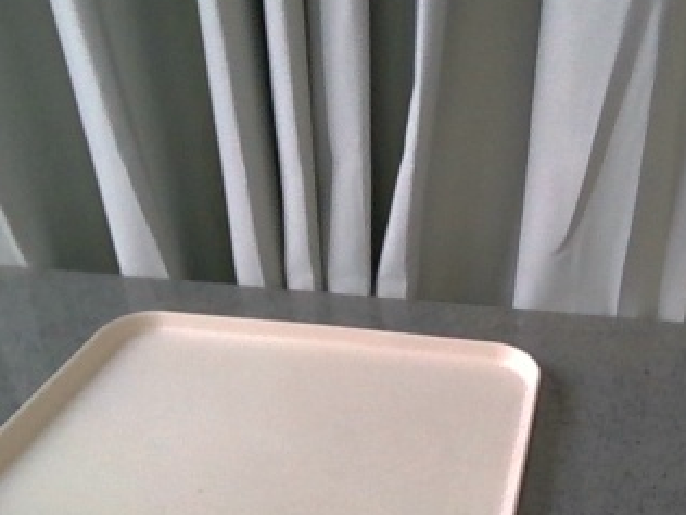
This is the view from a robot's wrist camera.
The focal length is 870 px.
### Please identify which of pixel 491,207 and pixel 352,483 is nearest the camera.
Pixel 352,483

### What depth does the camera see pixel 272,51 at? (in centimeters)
58.8cm

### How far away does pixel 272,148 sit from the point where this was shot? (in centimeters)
63.7cm

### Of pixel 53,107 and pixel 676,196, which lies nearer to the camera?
Pixel 676,196

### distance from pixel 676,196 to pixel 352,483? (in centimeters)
28.7cm

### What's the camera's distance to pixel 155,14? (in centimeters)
63.6cm

